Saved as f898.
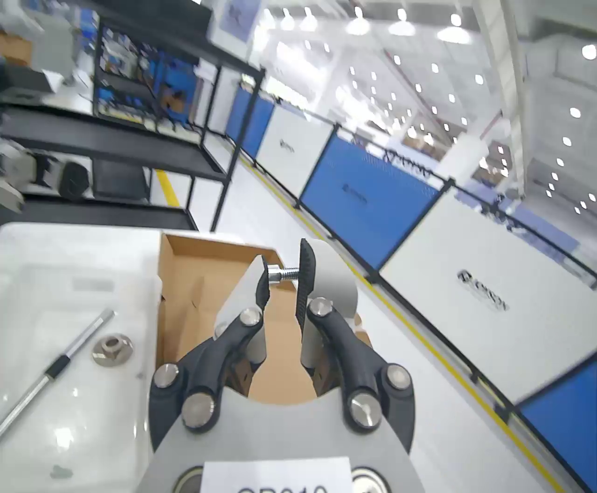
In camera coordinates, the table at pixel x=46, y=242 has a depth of 45 centimetres.
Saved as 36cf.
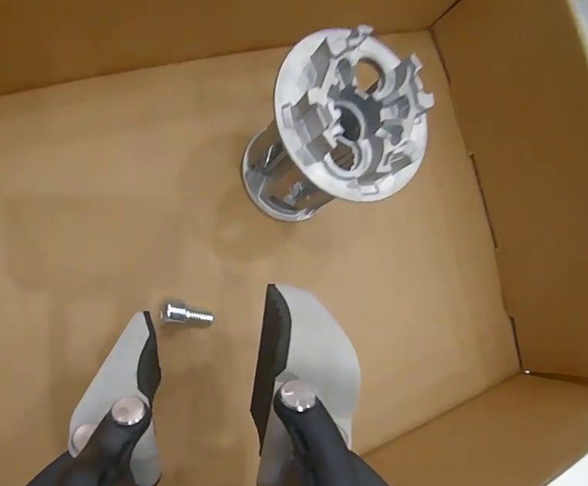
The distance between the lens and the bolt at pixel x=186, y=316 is 14 centimetres.
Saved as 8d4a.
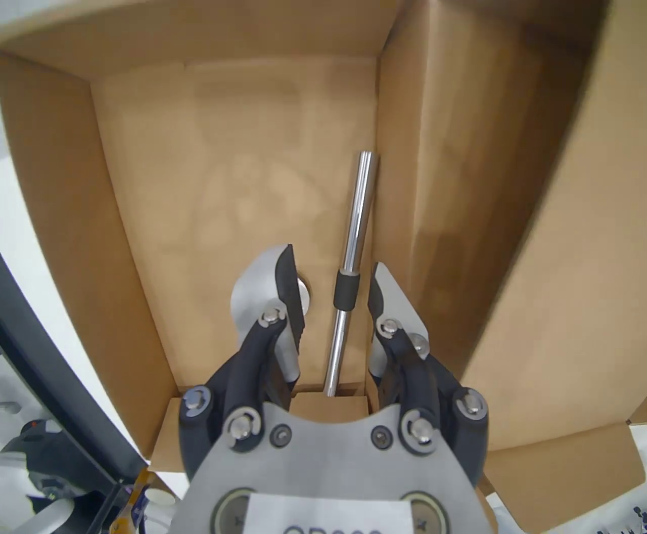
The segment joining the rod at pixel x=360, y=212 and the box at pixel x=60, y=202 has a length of 20 centimetres.
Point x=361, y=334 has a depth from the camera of 24 centimetres.
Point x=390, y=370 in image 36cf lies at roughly 19 centimetres from the camera.
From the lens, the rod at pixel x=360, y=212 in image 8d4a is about 18 centimetres away.
